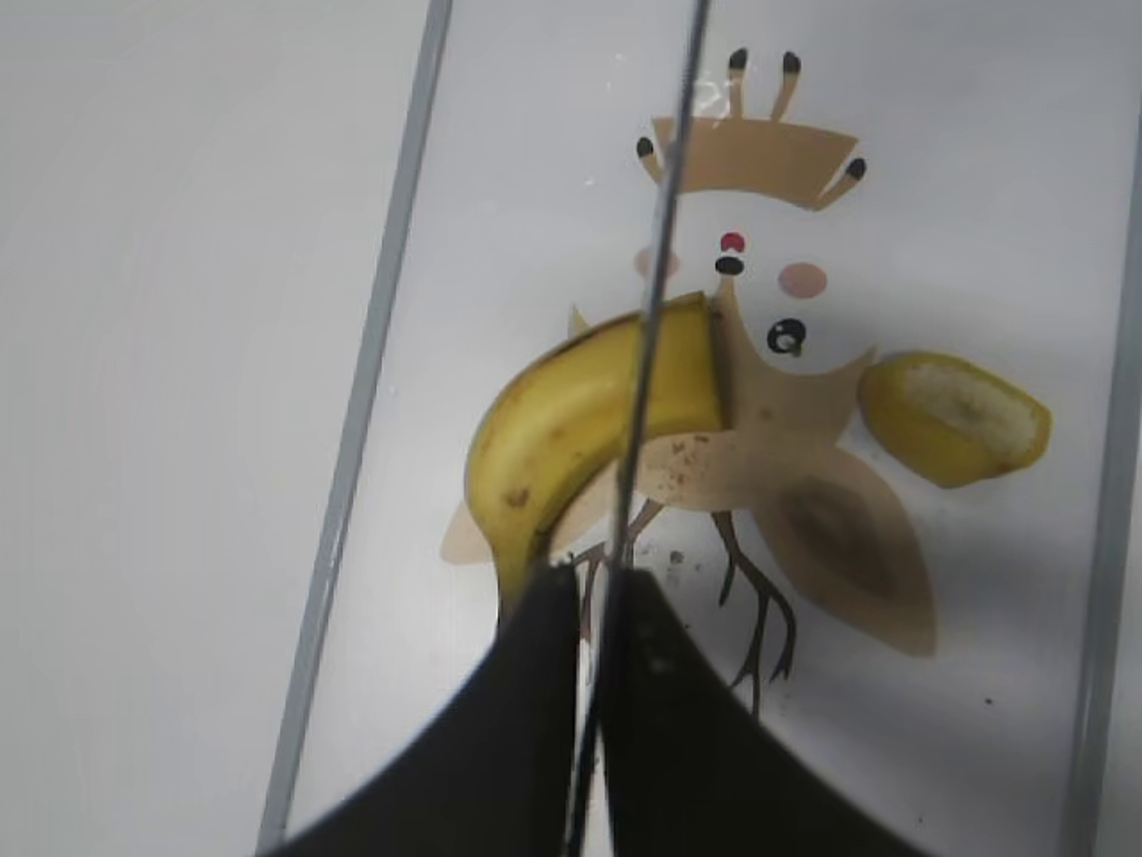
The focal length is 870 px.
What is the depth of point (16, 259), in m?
0.304
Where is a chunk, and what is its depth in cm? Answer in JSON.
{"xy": [955, 416], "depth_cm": 22.5}
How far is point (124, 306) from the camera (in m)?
0.296
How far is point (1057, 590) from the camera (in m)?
0.237
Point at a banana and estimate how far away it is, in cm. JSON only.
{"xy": [571, 420], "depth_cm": 23.4}
